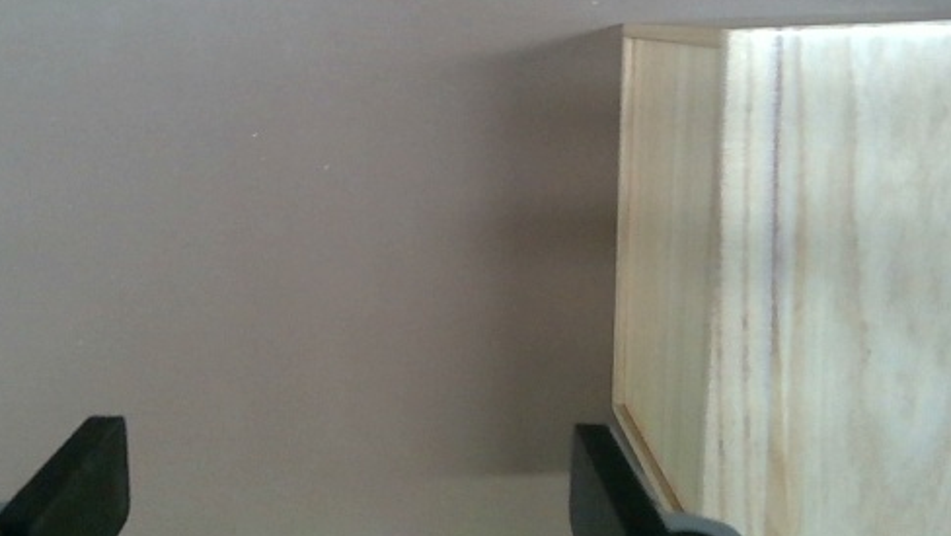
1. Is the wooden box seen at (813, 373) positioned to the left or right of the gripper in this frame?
right
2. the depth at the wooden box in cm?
45.1 cm
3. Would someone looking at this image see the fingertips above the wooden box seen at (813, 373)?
no
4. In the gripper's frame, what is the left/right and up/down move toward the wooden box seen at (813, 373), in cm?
right: 26.0 cm, then down: 7.8 cm
